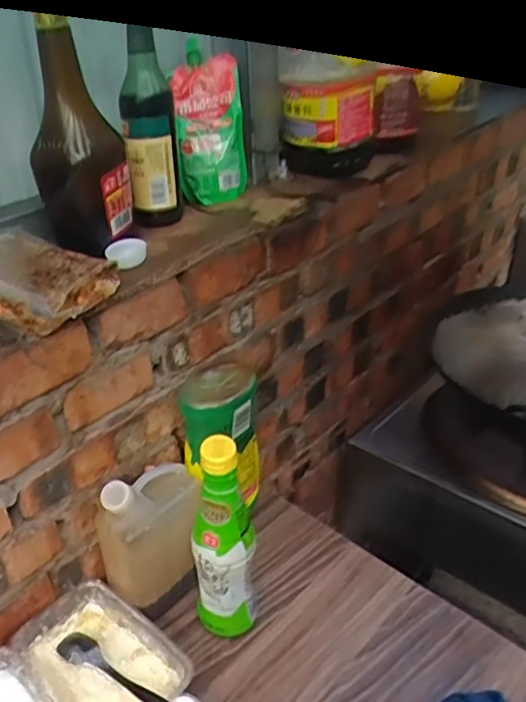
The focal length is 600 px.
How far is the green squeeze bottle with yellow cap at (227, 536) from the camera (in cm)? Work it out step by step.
Edge pixels: (221, 434), (224, 637)
Real size ≈ 20.5 cm
Size in pixels = √((224 - 221)² + (637 - 434)²) = 203 px
Depth = focal length × real size / size in pixels = 600 × 20.5 / 203 = 60.6 cm
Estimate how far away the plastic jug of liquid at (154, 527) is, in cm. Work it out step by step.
Edge pixels: (150, 466), (149, 608)
Real size ≈ 15.3 cm
Size in pixels = √((150 - 149)² + (608 - 466)²) = 142 px
Depth = focal length × real size / size in pixels = 600 × 15.3 / 142 = 64.6 cm
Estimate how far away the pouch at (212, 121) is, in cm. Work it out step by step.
Edge pixels: (192, 34), (211, 206)
Real size ≈ 22.5 cm
Size in pixels = √((211 - 192)² + (206 - 34)²) = 173 px
Depth = focal length × real size / size in pixels = 600 × 22.5 / 173 = 78.0 cm
